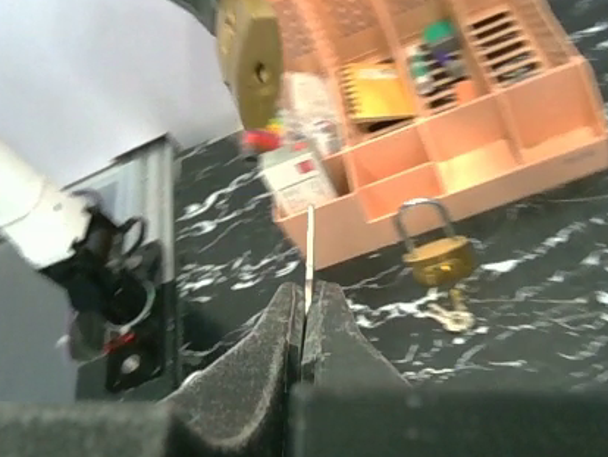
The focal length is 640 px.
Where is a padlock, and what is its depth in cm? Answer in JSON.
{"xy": [439, 260], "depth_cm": 59.0}
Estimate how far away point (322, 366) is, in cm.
9.2
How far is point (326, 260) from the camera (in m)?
0.678
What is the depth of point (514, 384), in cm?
52.8
